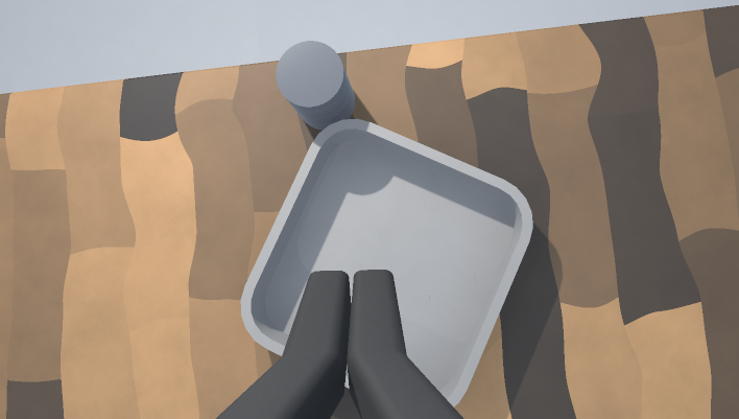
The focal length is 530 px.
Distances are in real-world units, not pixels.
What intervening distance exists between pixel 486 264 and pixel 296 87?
0.20m

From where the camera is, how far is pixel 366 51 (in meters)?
0.44

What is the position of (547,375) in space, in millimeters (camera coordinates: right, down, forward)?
(135, 126, 401)

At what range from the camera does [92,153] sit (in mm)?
450

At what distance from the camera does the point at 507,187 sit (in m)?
0.38

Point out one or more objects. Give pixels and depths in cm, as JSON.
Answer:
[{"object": "cylinder", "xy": [315, 84], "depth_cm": 36.8}, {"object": "tray", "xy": [400, 228], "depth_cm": 41.8}]

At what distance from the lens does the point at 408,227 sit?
1.369ft

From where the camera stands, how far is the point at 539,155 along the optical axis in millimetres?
416

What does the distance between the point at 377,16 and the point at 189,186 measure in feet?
3.68

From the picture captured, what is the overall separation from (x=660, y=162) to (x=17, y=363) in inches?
20.99

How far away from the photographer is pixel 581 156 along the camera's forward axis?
0.41m

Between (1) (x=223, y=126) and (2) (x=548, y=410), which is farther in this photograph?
(1) (x=223, y=126)

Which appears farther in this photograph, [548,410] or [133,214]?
[133,214]

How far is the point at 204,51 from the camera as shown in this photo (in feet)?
4.80

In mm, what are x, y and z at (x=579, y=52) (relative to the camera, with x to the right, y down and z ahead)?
(171, -127, 420)

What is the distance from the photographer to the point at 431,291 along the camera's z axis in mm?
411

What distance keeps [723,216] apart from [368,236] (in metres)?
0.28
